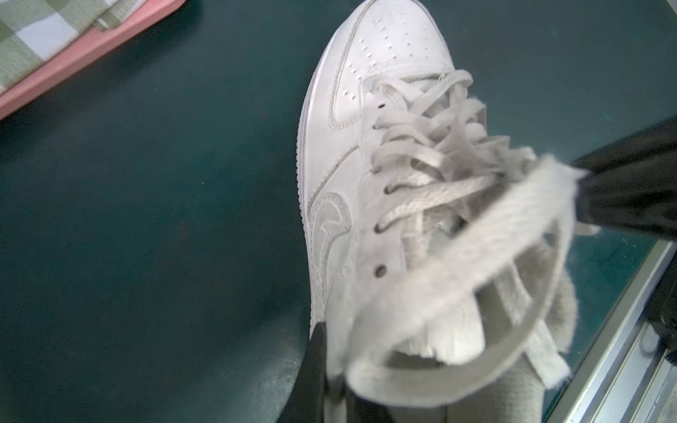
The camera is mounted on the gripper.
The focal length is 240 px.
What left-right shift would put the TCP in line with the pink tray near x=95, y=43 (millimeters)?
left: 144 millimeters
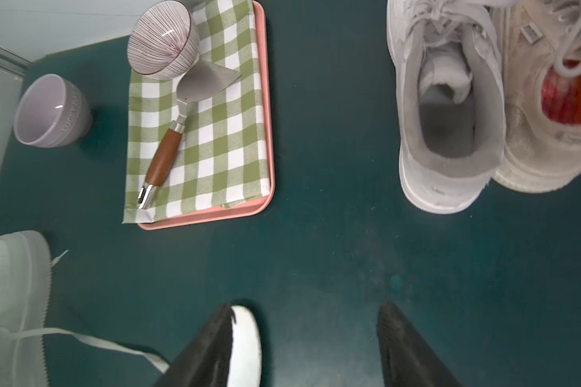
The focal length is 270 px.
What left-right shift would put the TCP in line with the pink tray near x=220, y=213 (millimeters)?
left: 103 millimeters
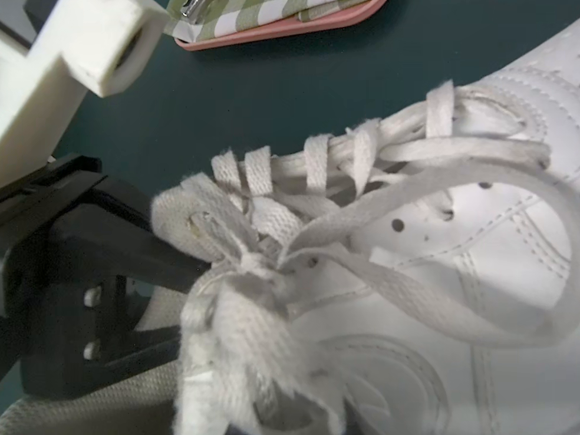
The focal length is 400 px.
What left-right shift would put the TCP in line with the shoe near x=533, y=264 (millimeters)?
right: 75 millimeters
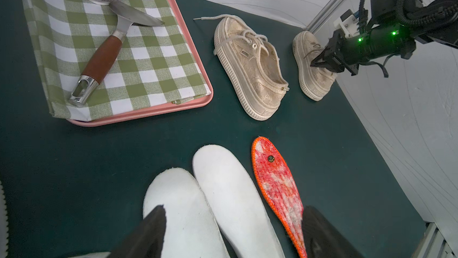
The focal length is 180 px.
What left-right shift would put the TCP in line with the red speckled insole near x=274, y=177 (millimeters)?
right: 66 millimeters
